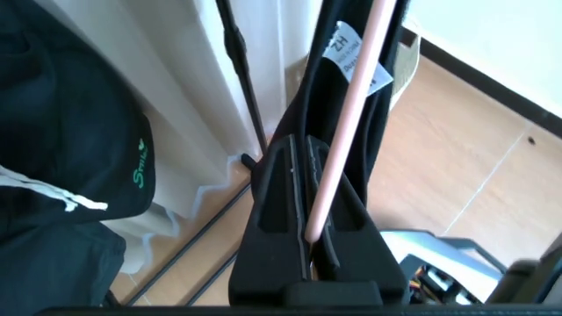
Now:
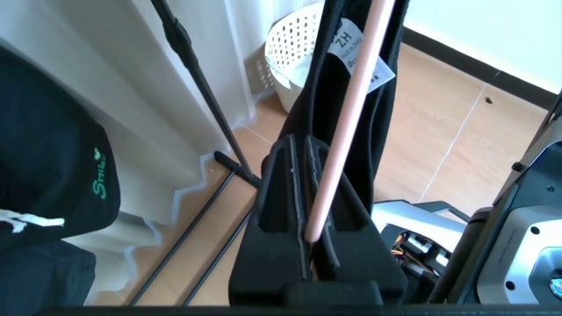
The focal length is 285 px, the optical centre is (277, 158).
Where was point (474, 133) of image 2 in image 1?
[511, 173]
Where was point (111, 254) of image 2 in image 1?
[132, 238]
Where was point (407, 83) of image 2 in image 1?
[445, 113]
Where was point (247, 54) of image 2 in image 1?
[288, 64]
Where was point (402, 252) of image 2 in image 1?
[419, 285]
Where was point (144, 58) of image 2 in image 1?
[196, 58]
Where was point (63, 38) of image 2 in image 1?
[130, 33]
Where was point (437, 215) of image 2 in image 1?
[463, 253]
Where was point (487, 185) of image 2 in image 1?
[520, 230]
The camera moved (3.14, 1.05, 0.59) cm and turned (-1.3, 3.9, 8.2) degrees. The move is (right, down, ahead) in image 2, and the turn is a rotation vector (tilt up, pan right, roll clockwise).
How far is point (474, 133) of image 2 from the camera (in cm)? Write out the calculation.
Same point in image 1: (511, 173)
Lens distortion: small
Without the rotation = (511, 173) rotated by (1.3, -3.9, -8.2) degrees = (480, 135)
Disparity in x = 480 − 474 = 6 px, too small to triangulate
Depth by eye ≈ 123.8 cm
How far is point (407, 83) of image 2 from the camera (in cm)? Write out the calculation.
Same point in image 1: (445, 113)
Lens distortion: small
Without the rotation = (445, 113) rotated by (1.3, -3.9, -8.2) degrees = (412, 87)
Disparity in x = 412 − 407 = 5 px, too small to triangulate
Depth by eye ≈ 137.9 cm
